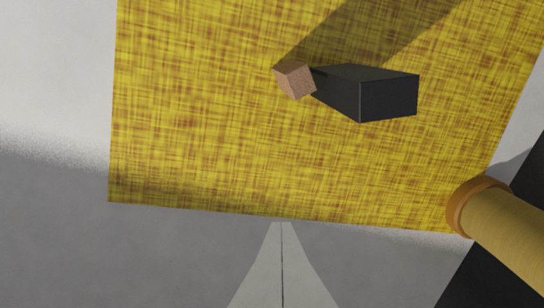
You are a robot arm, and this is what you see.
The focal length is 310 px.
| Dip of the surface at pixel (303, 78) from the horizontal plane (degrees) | 0 deg |
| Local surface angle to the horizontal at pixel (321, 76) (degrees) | 90 deg |
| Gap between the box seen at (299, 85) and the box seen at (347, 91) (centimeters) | 1.2 centimetres |
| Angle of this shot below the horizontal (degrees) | 67 deg |
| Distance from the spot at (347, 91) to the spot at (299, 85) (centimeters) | 4.5 centimetres |
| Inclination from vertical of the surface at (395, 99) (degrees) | 90 deg |
